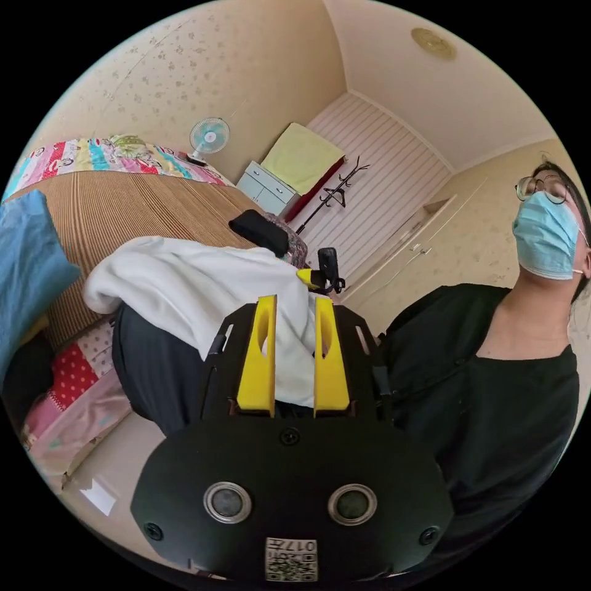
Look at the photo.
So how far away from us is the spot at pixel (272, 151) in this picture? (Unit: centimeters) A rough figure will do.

The depth is 301 cm.

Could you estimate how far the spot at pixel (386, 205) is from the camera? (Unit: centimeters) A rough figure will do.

Maybe 340 cm.

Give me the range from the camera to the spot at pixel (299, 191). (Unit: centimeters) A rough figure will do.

335 cm.

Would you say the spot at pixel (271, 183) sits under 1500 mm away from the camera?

no

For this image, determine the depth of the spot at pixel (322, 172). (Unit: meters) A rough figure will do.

That's 3.07 m.

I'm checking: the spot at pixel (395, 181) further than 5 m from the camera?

no

